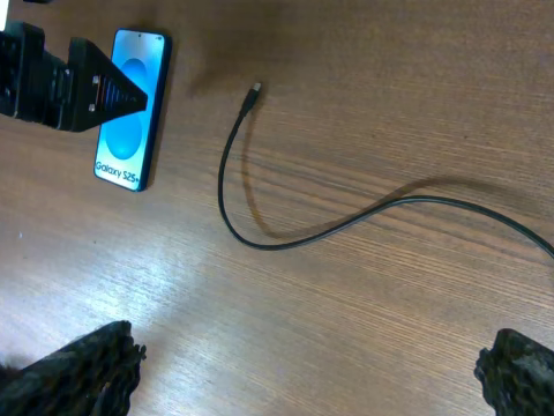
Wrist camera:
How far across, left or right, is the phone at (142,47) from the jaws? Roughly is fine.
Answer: 18 centimetres to the left to line up with the phone.
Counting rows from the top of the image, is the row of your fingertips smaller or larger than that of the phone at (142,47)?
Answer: The row number is larger for the fingertips.
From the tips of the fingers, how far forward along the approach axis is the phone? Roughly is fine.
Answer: It's 33 centimetres.
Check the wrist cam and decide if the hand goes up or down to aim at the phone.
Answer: Go up.
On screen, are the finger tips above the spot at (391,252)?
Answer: No.
